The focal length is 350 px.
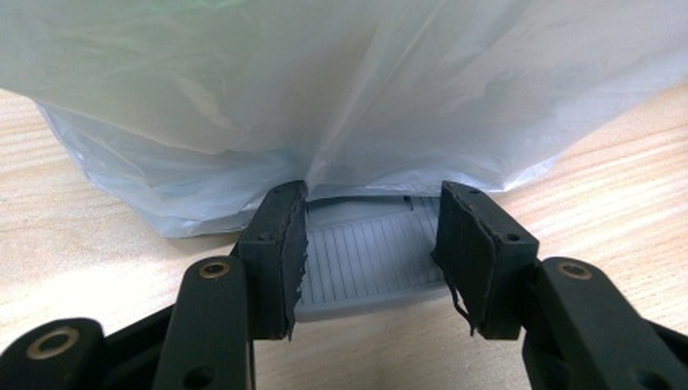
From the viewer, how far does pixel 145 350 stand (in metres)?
0.061

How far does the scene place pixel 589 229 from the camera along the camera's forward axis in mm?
129

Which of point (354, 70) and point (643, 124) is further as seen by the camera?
point (643, 124)

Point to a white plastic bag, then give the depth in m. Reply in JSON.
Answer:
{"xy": [325, 90], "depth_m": 0.077}

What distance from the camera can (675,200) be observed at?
13.8cm

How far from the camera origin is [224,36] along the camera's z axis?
65mm

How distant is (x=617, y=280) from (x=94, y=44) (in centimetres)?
15.8

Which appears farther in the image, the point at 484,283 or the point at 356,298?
the point at 356,298

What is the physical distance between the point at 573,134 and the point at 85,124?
0.418 feet

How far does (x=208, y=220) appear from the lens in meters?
0.103

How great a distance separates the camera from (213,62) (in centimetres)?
6.9

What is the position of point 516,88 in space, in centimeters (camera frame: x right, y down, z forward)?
(4.2, -2.6, 8.6)

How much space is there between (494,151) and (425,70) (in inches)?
1.68

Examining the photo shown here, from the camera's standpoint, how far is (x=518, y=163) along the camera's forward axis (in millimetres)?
114

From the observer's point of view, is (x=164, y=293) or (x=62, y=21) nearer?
(x=62, y=21)

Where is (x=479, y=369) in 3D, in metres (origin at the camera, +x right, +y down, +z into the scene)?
(0.039, 0.050, 0.101)

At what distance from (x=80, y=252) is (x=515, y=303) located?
0.451 feet

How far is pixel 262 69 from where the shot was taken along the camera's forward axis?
0.233ft

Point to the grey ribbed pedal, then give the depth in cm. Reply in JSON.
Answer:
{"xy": [365, 264], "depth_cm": 10.2}
